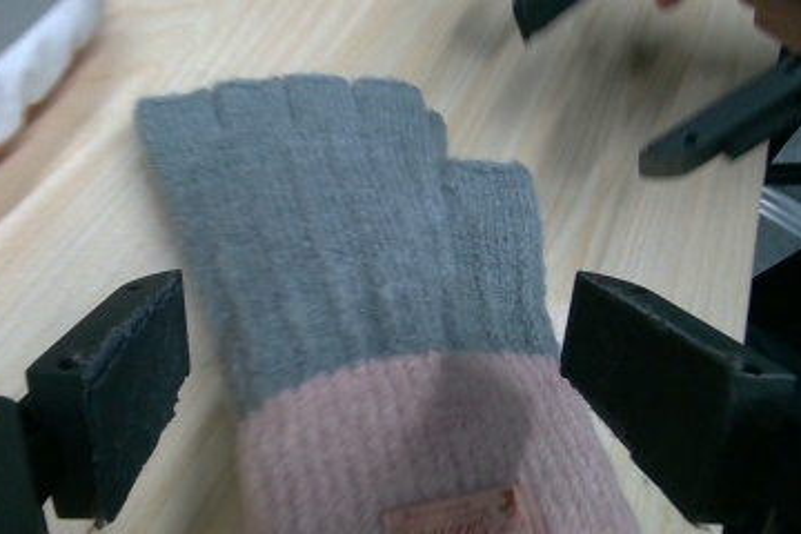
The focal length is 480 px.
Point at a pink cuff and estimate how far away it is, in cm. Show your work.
Location: (348, 428)
Endpoints: (241, 443), (599, 443)
Apparent span = 599 − 241 = 358 px
Real span ≈ 7.3 cm
Distance = focal length × real span ÷ apparent span = 480 × 7.3 ÷ 358 = 9.8 cm
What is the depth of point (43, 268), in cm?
13.3
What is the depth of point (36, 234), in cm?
13.6
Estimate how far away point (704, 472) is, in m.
0.064
